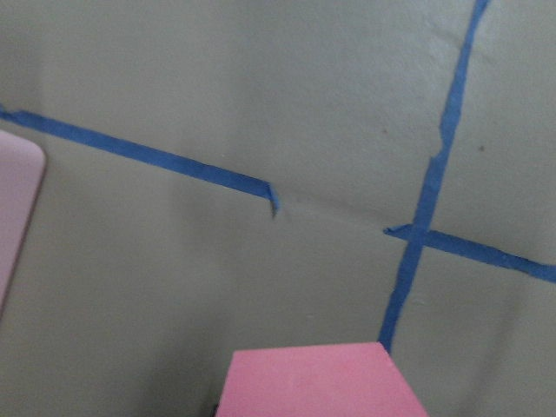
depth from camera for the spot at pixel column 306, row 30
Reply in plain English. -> Roughly 23.9 cm.
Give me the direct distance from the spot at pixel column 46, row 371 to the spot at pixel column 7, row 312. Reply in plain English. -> approx 4.5 cm
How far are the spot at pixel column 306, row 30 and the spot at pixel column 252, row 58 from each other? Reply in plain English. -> approx 3.6 cm
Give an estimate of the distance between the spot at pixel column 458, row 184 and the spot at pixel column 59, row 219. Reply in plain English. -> It's about 24.1 cm.
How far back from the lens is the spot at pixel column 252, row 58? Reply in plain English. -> 24.2 cm, roughly.
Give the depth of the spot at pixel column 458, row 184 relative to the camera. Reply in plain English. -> It's 22.9 cm away.
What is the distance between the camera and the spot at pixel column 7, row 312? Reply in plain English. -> Somewhere near 25.1 cm.
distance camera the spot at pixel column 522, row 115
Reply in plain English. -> Its depth is about 22.7 cm.
